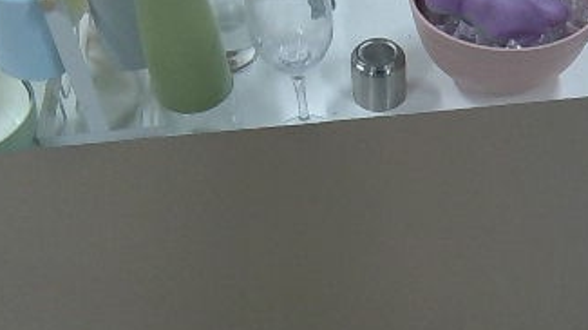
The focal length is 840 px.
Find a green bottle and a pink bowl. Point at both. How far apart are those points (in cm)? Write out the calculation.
Green bottle: pixel (181, 44), depth ≈ 69.7 cm
Pink bowl: pixel (478, 67), depth ≈ 80.4 cm
Difference across the image ≈ 25.4 cm
Depth difference = 80.4 − 69.7 = 10.7 cm
Straight-line distance = √(difference across the image² + depth difference²) = √(25.4² + 10.7²) = 27.6 cm
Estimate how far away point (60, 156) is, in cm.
69.9
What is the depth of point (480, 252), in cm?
63.5
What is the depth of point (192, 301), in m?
0.612
